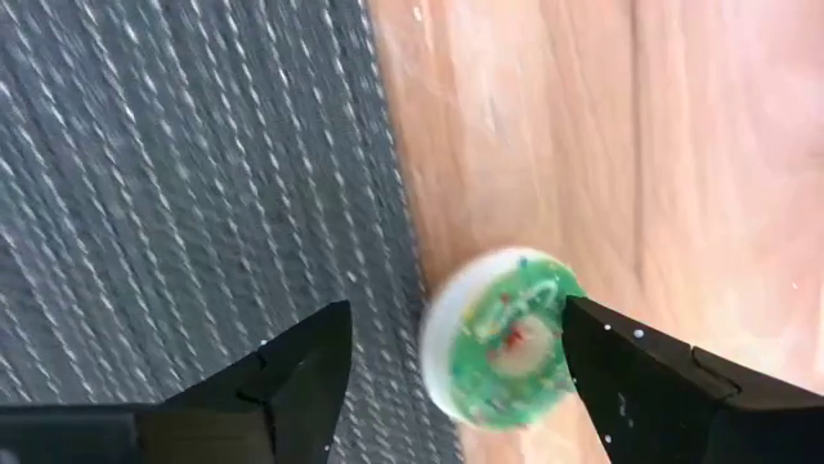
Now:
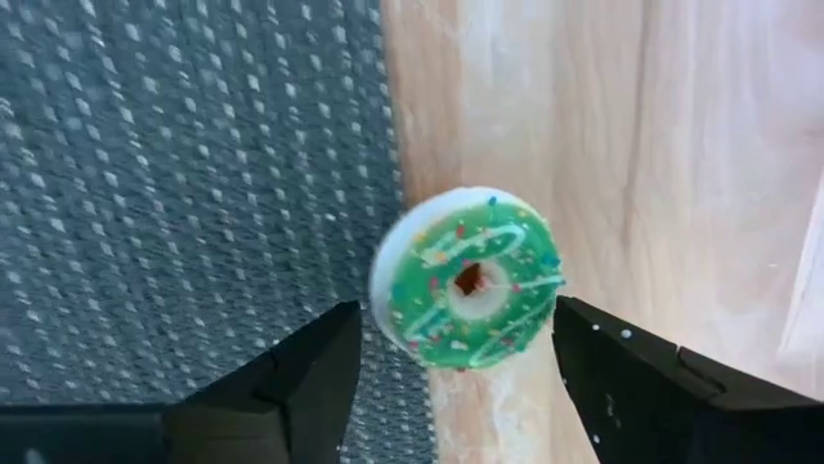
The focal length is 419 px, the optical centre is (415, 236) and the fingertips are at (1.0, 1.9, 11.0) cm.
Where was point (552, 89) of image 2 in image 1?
[552, 138]
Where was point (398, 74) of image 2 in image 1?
[405, 140]
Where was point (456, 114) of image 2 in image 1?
[462, 170]
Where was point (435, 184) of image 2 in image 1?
[448, 236]
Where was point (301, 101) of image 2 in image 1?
[318, 173]
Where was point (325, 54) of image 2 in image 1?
[336, 130]
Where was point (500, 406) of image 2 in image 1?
[529, 444]
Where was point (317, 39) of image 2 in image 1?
[328, 117]
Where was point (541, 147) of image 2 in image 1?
[545, 190]
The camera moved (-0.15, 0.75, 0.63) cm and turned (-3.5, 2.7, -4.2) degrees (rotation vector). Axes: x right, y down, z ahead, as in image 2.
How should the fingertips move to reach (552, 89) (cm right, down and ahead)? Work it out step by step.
In image 1: (552, 138)
Lens distortion: small
Corrected for the turn = (552, 138) rotated by (3.5, -2.7, 4.2) degrees = (540, 122)
Parallax in y = 122 - 89 = 33 px
Pixels from centre = 122 - 236 = -114 px
Depth = (focal length * move down - pixels from centre * move ahead) / parallax = (419 * 0.75 - (-114) * 0.63) / 33 = (314.25 - (-71.82)) / 33 = 386.07 / 33 = 11.7 cm
Right of the camera = (x - centre x) * depth / focal length = (552 - 415) * 11.7 / 419 = 3.8 cm
Down from the camera = (y - centre y) * depth / focal length = (89 - 236) * 11.7 / 419 = -4.1 cm
Offset = (right, down, depth) - fingertips = (3.8, -4.1, 11.7) - (1.0, 1.9, 11.0) = (2.8, -6.0, 0.7) cm
Is that point where the fingertips would close? no
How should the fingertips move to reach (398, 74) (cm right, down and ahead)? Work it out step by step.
In image 1: (405, 140)
Lens distortion: small
Corrected for the turn = (405, 140) rotated by (3.5, -2.7, 4.2) degrees = (393, 111)
Parallax in y = 111 - 74 = 37 px
Pixels from centre = 111 - 236 = -125 px
Depth = (focal length * move down - pixels from centre * move ahead) / parallax = (419 * 0.75 - (-125) * 0.63) / 37 = (314.25 - (-78.75)) / 37 = 393 / 37 = 10.6 cm
Right of the camera = (x - centre x) * depth / focal length = (398 - 415) * 10.6 / 419 = -0.4 cm
Down from the camera = (y - centre y) * depth / focal length = (74 - 236) * 10.6 / 419 = -4.1 cm
Offset = (right, down, depth) - fingertips = (-0.4, -4.1, 10.6) - (1.0, 1.9, 11.0) = (-1.4, -6.0, -0.4) cm
Is that point where the fingertips would close? no
